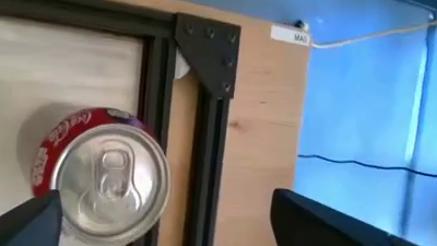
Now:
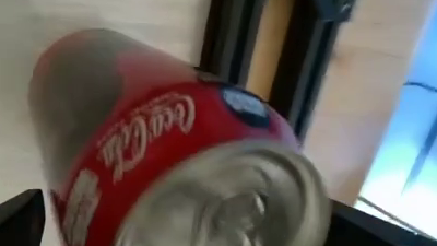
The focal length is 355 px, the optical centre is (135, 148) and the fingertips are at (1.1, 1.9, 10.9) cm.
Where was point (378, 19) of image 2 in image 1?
[262, 99]
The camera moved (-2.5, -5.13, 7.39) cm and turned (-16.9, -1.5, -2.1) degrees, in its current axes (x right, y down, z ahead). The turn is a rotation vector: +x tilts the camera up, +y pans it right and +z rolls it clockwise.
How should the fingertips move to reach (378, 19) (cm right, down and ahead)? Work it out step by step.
Match in image 1: (262, 99)
Lens distortion: small
Corrected for the turn = (262, 99) rotated by (16.9, 1.5, 2.1) degrees = (288, -11)
Shift in x = 288 − 378 = -90 px
Pixels from centre = 288 − 135 = 153 px
Depth = (focal length × move right − pixels from centre × move ahead) ÷ shift = (355 × (-2.5) − 153 × 7.39) ÷ (-90) = (-887.5 − 1130.67) ÷ (-90) = -2018.17 ÷ (-90) = 22.4 cm
Right of the camera ≈ 15.5 cm
Down from the camera ≈ -8.3 cm
From the fingertips = (right, down, depth) − fingertips = (15.5, -8.3, 22.4) − (1.1, 1.9, 10.9) = (14.4, -10.2, 11.5) cm
If I closed now, would that point be between the fingertips? no
